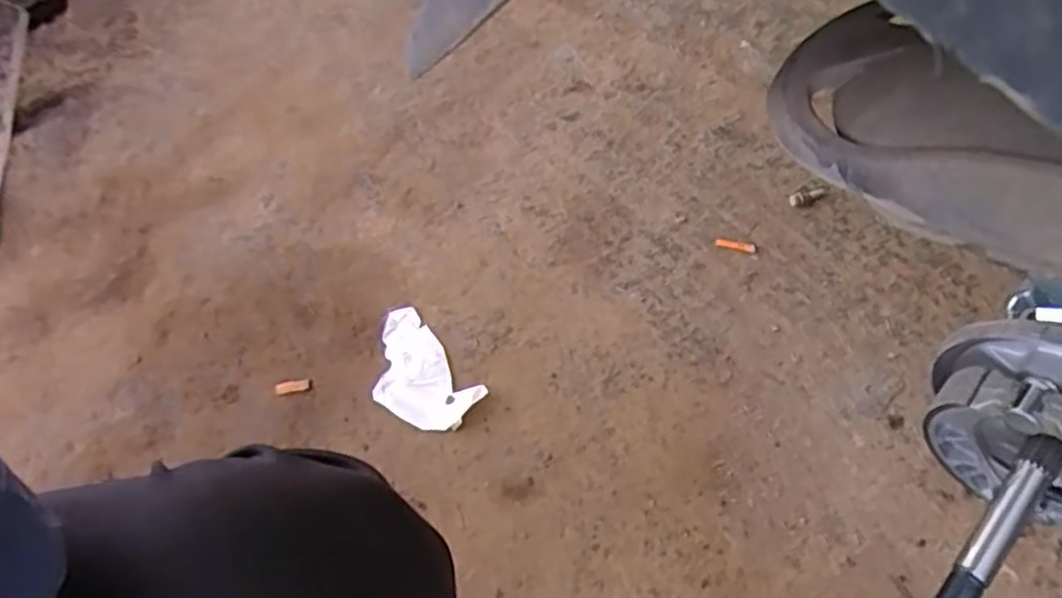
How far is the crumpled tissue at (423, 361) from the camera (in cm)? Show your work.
Opposite edges: (384, 321), (467, 413)
Actual size ≈ 11.6 cm
Size in the image = √((467 − 384)² + (413 − 321)²) = 124 px
Focal length ≈ 710 px
Distance from the camera = focal length × actual size / size in the image = 710 × 11.6 / 124 = 66.4 cm
